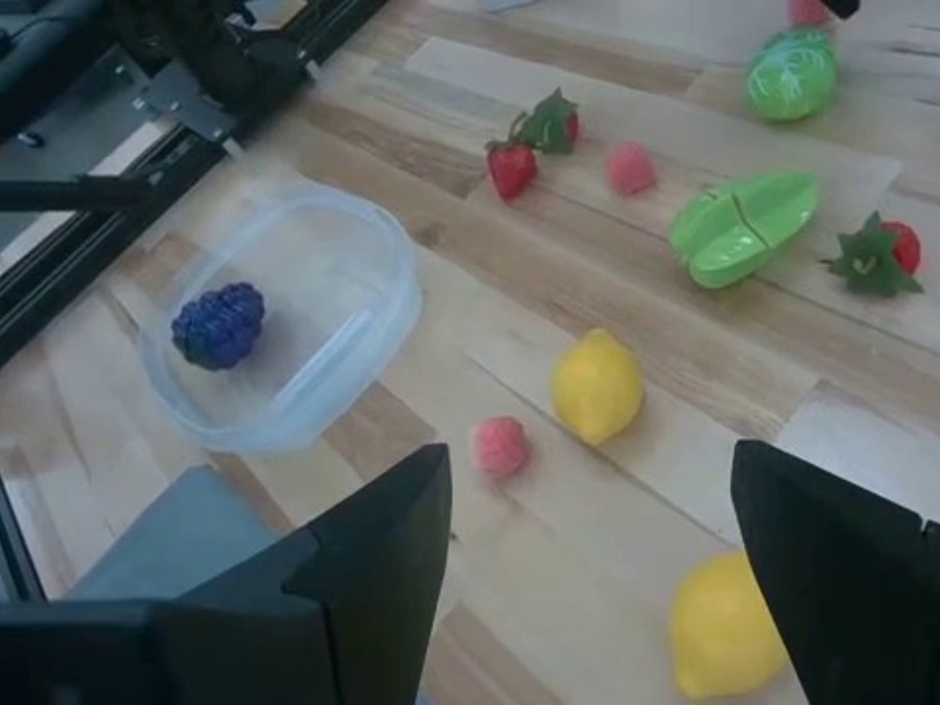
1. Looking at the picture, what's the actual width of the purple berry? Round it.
6 cm.
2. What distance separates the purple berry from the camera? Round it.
40 cm.
